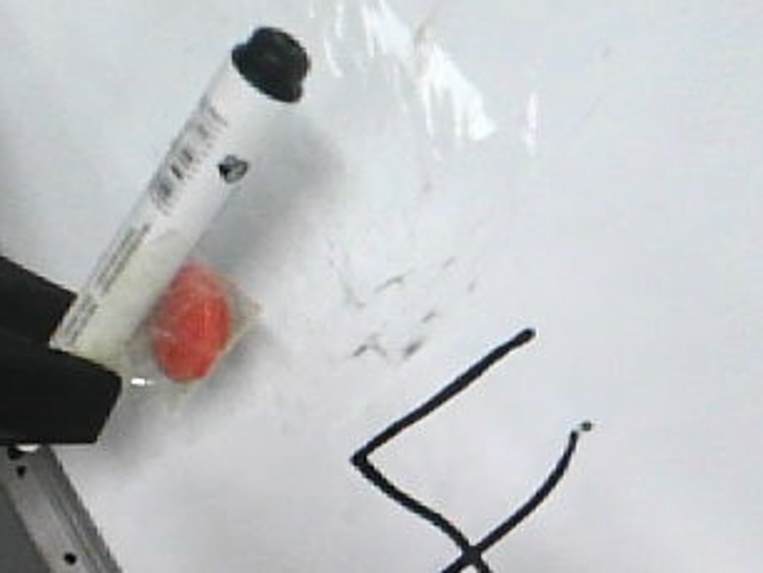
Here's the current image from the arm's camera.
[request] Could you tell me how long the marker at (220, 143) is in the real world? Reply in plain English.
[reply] It's 3.2 inches long.
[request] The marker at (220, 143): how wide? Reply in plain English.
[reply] Maybe 0.6 inches.
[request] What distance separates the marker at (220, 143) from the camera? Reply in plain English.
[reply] Around 9.5 inches.
